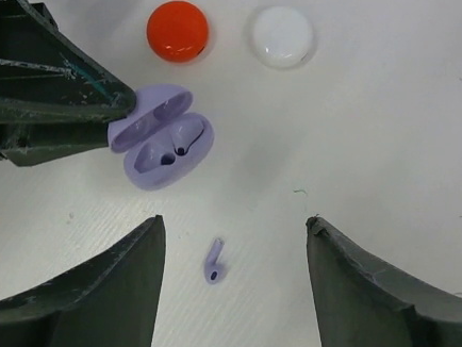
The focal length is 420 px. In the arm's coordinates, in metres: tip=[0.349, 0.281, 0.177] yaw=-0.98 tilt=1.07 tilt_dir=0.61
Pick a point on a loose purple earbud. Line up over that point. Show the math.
Loose purple earbud: at (213, 260)
Where the gripper would land: (243, 239)
Error right in the picture ≈ -0.022 m
Error up in the picture ≈ -0.015 m
Picture right, in the arm's axes = (cos(yaw), sin(yaw)) = (cos(-0.98), sin(-0.98)) = (0.557, -0.830)
Picture up, in the arm's axes = (-sin(yaw), cos(yaw)) = (0.830, 0.557)
Move = error right × picture right + error up × picture up = -0.022 × (0.557, -0.830) + (-0.015) × (0.830, 0.557) = (-0.025, 0.010) m
Target = tip + move = (0.349, 0.281) + (-0.025, 0.010) = (0.324, 0.291) m
Distance to move = √((-0.025)² + 0.010²) = 0.027 m
Lined up before the move (within 0.02 m)? 0.027 ≥ 0.02, so no
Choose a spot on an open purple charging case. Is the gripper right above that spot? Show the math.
Open purple charging case: at (161, 148)
Where the gripper would land: (243, 239)
Error right in the picture ≈ -0.037 m
Error up in the picture ≈ 0.039 m
Picture right, in the arm's axes = (cos(yaw), sin(yaw)) = (cos(-0.98), sin(-0.98)) = (0.557, -0.830)
Picture up, in the arm's axes = (-sin(yaw), cos(yaw)) = (0.830, 0.557)
Move = error right × picture right + error up × picture up = -0.037 × (0.557, -0.830) + 0.039 × (0.830, 0.557) = (0.012, 0.052) m
Target = tip + move = (0.349, 0.281) + (0.012, 0.052) = (0.361, 0.333) m
Distance to move = √(0.012² + 0.052²) = 0.053 m
Lined up (within 0.02 m)? 0.053 ≥ 0.02, so no
